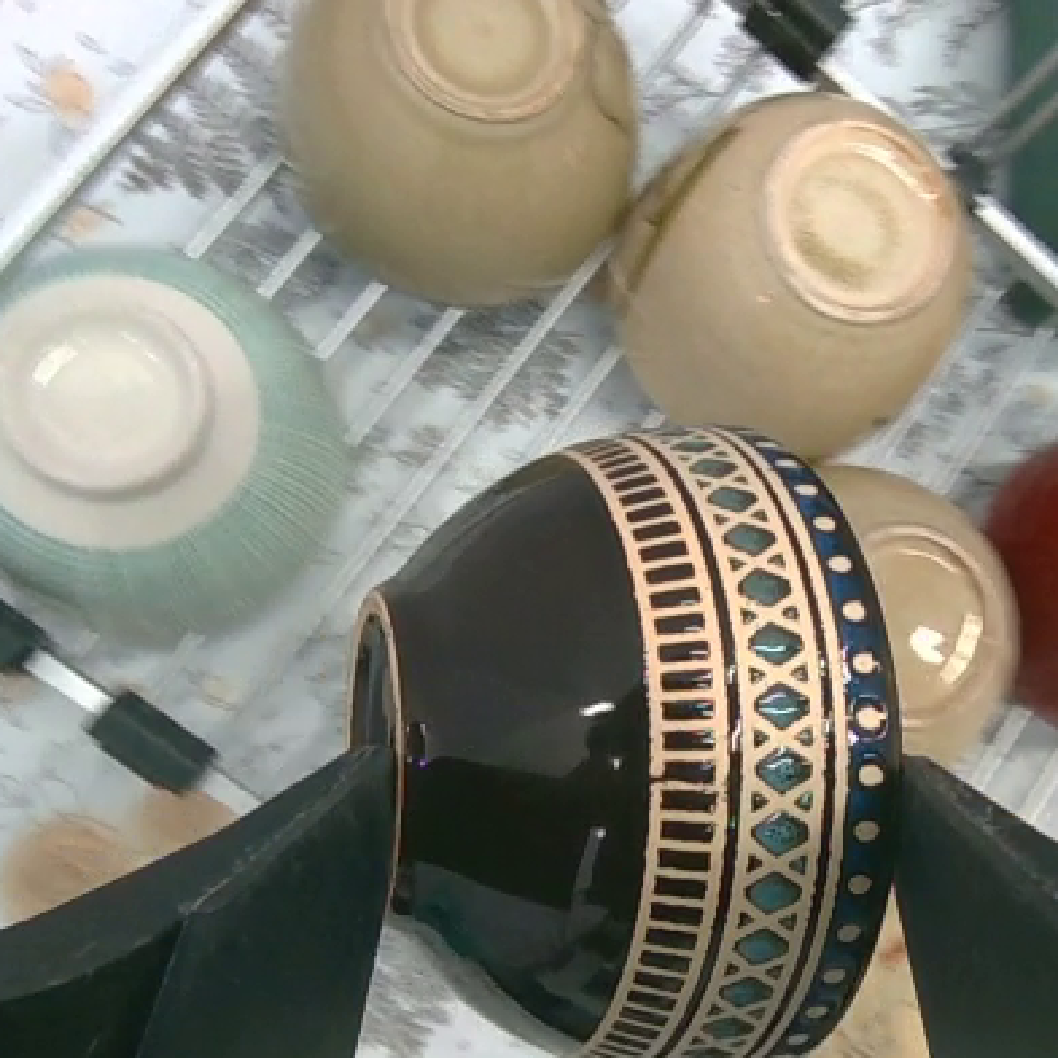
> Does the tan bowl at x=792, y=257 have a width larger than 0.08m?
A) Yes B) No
A
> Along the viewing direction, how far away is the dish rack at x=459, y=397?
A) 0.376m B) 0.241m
A
